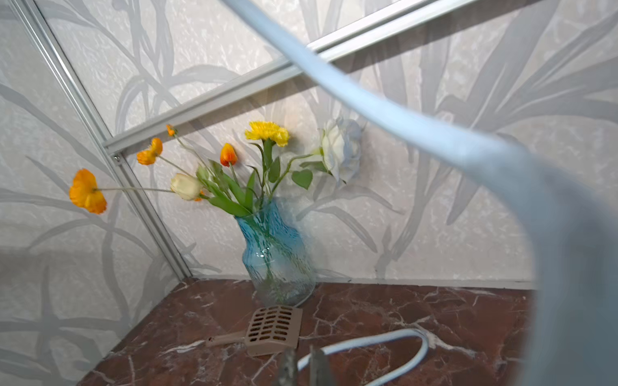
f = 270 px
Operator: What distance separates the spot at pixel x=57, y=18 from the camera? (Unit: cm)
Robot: It's roughly 58.4 cm from the lens.
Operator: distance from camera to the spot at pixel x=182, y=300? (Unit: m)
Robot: Depth: 0.688 m.
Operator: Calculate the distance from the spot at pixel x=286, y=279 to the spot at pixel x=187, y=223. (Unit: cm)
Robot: Close to 36.2 cm.
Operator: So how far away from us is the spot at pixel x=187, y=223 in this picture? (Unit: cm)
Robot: The camera is 72.6 cm from the spot at pixel x=187, y=223.
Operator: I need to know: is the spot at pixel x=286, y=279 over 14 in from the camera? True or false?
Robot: true
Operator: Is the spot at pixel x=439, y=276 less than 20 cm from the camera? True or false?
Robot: false
